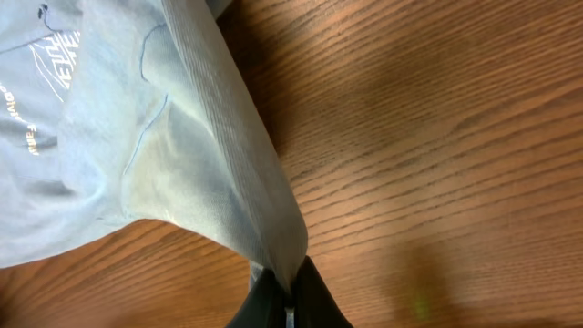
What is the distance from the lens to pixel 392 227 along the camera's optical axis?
217 millimetres

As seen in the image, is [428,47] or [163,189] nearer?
[428,47]

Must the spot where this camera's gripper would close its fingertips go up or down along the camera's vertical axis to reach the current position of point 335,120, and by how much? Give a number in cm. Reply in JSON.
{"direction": "up", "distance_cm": 6.2}

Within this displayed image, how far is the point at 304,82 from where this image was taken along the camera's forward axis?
182mm

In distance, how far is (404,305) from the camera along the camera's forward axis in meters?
0.25

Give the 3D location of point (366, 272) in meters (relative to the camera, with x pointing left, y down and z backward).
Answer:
(-0.064, 0.090, -0.241)

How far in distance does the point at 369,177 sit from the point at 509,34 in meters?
0.11

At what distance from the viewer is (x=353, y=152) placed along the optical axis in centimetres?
19.6

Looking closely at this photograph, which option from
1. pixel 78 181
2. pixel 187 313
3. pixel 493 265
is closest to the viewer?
pixel 493 265

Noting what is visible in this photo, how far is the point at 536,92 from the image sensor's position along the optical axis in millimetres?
160

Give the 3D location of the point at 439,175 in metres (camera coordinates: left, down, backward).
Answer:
(-0.098, 0.008, -0.192)

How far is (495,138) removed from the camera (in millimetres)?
175

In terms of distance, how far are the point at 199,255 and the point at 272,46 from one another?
0.642 feet

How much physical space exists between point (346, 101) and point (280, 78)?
4.4 centimetres

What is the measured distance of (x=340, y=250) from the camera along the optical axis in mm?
236

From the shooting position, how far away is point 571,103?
15.9cm

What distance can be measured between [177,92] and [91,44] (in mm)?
67

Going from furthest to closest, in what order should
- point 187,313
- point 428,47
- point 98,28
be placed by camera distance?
point 187,313 > point 98,28 > point 428,47

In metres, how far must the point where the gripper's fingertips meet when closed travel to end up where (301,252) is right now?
0.009

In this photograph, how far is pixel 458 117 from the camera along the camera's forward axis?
0.17m

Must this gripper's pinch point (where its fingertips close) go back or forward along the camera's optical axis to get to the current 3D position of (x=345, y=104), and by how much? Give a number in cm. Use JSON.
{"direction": "forward", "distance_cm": 8.8}

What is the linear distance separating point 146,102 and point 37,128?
0.11 m

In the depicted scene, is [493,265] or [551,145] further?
[493,265]

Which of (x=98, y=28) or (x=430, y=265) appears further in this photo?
(x=430, y=265)

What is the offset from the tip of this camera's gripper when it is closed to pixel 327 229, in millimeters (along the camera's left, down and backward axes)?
(-30, 17, -134)

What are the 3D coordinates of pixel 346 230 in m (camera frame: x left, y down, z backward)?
(-0.044, 0.052, -0.226)

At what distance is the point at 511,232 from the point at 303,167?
5.87 inches
